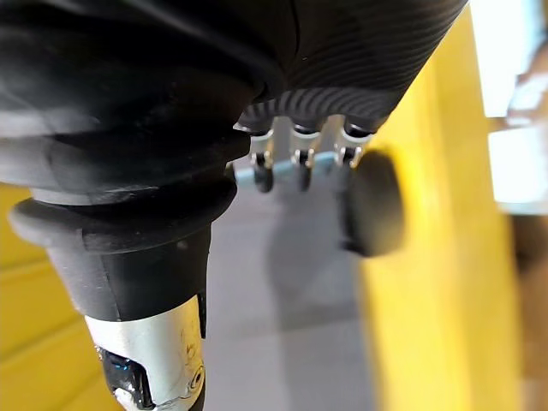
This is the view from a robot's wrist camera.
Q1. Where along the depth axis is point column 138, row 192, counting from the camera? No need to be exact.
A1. It's about 6 centimeters away.

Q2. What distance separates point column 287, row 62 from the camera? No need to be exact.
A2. Point column 287, row 62 sits about 7 centimeters away.

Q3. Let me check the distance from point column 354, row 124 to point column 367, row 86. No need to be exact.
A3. I get 5 centimeters.

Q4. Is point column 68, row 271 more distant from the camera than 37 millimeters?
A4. Yes

